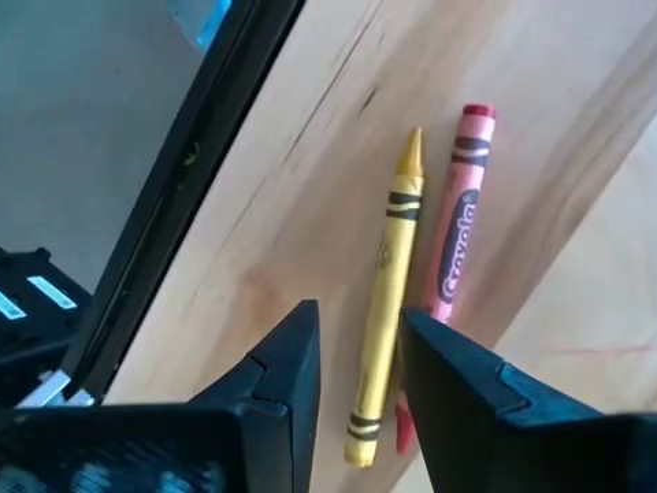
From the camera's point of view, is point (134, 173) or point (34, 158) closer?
point (134, 173)

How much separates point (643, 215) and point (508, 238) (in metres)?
0.031

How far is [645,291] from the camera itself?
0.349ft

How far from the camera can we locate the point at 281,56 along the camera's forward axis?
131 millimetres

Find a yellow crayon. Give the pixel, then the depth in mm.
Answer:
[388,296], 121 mm

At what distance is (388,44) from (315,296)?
7.4cm

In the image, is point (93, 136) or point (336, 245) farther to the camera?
point (93, 136)

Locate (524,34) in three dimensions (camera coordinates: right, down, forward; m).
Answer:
(0.050, -0.054, 0.112)

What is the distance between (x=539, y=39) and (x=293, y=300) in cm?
9.6

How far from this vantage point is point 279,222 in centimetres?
13.4

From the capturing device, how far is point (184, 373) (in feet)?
0.481

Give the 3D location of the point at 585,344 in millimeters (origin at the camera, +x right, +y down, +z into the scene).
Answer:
(65, 25, 111)

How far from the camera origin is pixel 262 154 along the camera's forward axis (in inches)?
5.30

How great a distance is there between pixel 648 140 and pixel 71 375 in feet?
0.633

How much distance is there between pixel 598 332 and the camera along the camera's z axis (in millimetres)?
110

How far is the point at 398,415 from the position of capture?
0.123 m

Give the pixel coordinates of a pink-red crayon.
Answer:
(461, 218)

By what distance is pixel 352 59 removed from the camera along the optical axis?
12.5 centimetres

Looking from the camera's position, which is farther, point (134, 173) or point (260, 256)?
point (134, 173)
